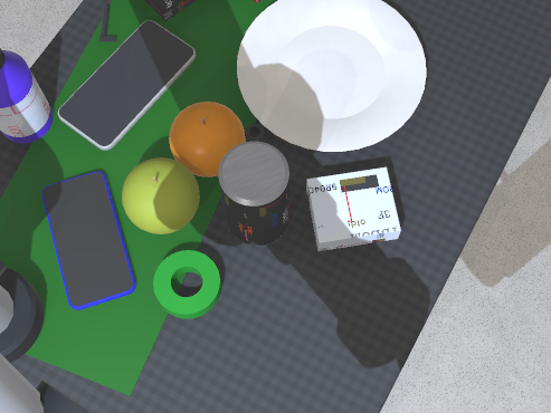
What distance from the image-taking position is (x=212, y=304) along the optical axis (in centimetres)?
84.4

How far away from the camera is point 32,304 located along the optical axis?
0.823 metres

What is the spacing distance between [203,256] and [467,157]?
12.10 inches

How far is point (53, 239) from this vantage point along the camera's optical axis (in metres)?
0.875

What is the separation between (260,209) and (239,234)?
8.7 cm

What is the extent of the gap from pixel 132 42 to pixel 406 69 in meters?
0.312

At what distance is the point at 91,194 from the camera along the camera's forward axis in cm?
89.1

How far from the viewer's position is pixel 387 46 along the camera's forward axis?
954 mm

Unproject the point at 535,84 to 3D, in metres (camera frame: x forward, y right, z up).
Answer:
(0.945, 0.297, 0.139)

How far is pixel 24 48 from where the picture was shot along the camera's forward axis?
6.209 ft

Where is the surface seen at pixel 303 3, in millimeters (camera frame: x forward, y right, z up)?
(971, 33, 235)

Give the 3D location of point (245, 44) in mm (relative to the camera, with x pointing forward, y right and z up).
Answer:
(950, -34, 184)

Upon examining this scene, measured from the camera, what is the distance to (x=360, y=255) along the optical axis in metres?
0.873

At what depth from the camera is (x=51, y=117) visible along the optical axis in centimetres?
93.0

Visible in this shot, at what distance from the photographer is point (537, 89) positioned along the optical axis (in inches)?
37.08
